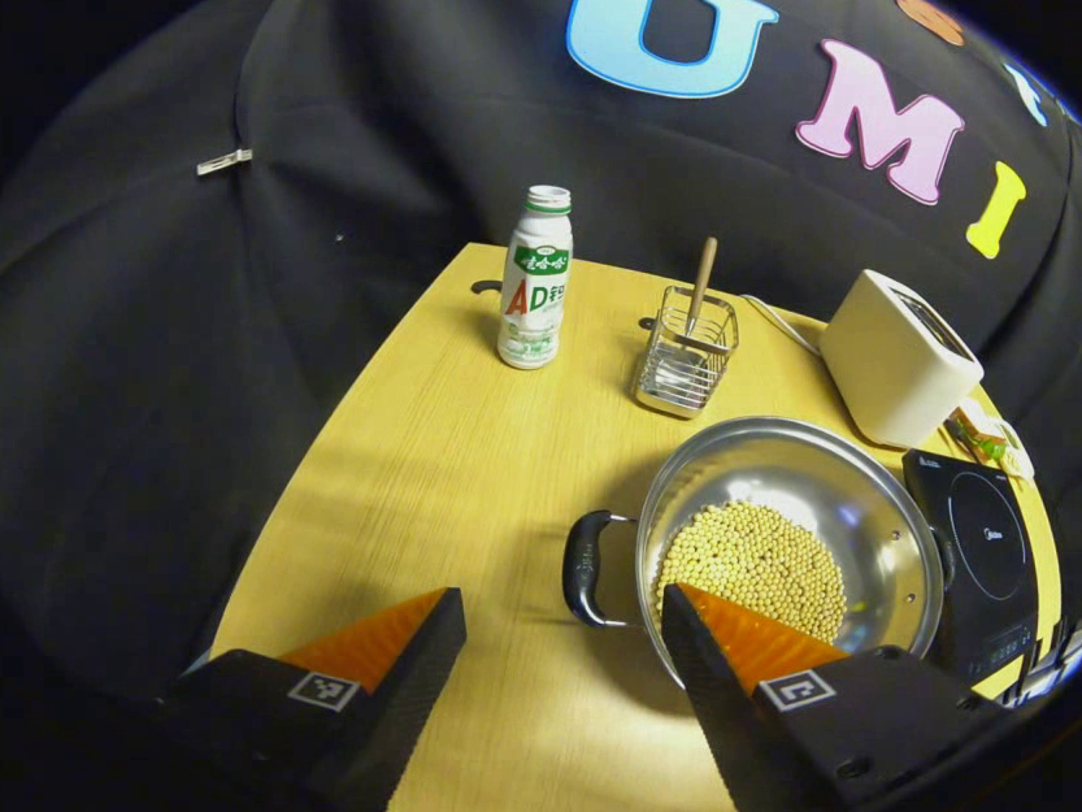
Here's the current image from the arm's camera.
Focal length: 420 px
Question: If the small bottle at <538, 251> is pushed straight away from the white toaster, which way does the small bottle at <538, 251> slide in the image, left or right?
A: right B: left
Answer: B

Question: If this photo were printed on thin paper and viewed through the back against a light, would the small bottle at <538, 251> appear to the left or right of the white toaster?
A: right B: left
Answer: A

